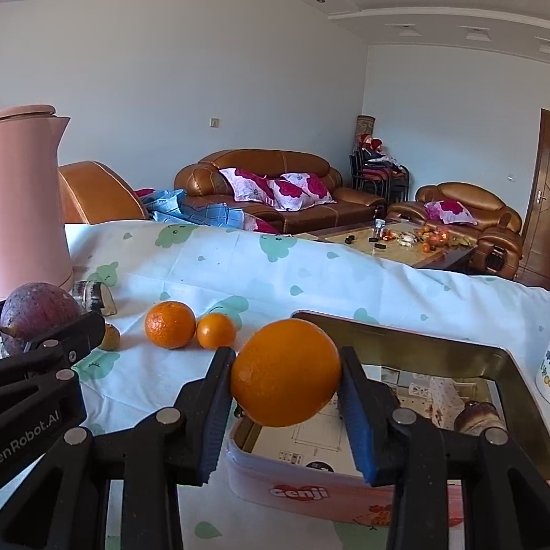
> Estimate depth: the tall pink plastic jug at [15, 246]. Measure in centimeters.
25.9
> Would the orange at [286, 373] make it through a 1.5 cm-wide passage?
No
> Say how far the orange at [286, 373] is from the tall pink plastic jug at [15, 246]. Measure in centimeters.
34.3
